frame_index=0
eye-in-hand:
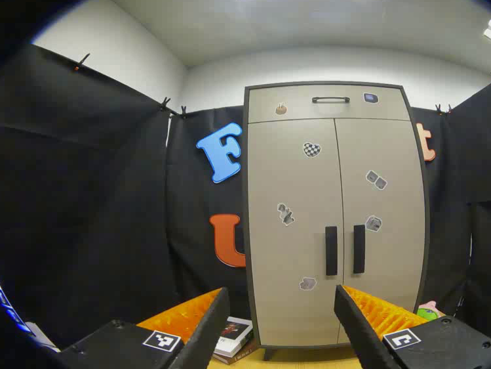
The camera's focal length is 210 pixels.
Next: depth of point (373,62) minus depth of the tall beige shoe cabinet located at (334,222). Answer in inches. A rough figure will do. 32
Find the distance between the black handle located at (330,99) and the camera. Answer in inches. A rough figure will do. 21
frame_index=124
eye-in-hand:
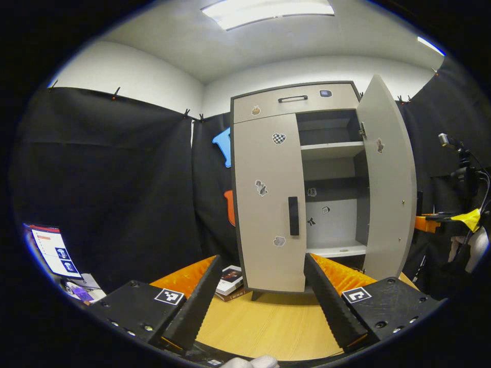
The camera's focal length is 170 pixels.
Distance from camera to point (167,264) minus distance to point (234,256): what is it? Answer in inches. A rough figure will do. -8
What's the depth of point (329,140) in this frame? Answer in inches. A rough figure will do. 27
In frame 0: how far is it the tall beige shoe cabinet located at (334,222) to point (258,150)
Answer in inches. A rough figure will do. 12
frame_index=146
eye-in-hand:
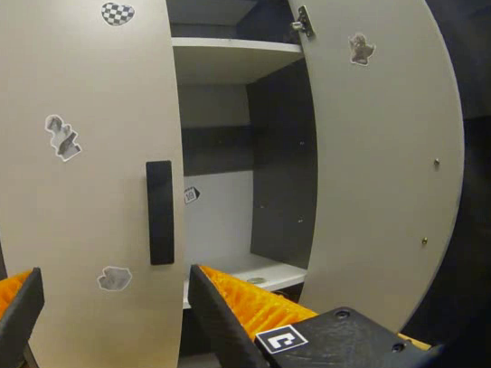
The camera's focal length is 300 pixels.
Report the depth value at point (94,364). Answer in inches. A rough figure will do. 14
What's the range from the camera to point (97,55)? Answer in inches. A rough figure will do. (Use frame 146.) 11
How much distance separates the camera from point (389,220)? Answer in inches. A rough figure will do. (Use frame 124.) 11
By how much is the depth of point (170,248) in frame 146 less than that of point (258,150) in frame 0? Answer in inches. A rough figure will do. 8
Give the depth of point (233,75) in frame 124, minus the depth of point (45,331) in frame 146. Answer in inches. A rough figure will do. 52
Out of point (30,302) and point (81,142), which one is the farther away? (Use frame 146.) point (81,142)
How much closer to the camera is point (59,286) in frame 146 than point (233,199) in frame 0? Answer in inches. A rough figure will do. 28
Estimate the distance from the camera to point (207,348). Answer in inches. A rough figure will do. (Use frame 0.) 3
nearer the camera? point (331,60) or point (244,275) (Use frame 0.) point (244,275)
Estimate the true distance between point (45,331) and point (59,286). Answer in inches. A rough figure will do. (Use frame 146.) 4
